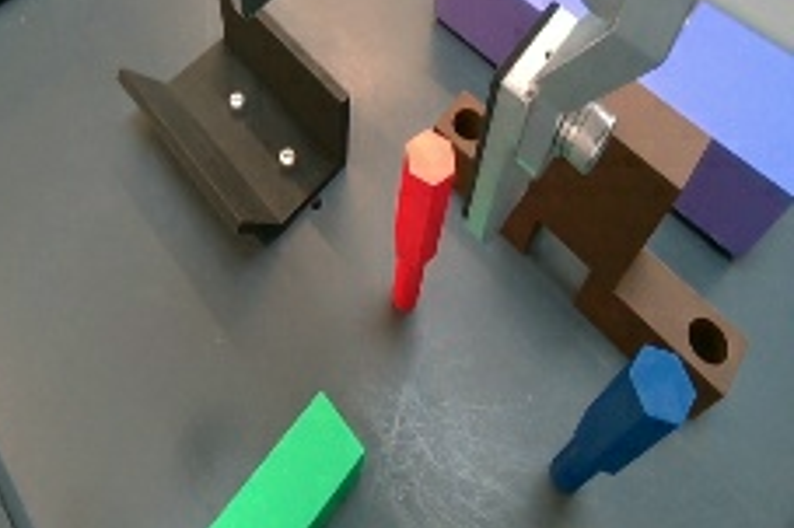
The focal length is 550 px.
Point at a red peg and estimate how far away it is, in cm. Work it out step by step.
Position in the image: (428, 169)
Edges: (395, 217), (444, 224)
Apparent size = √((444 − 395)² + (224 − 217)²) = 49 px
Real size ≈ 2.2 cm
Depth = focal length × real size / apparent size = 550 × 2.2 / 49 = 24.7 cm
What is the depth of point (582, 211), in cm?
27.3
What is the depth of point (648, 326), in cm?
27.6
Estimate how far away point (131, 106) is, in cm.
37.7
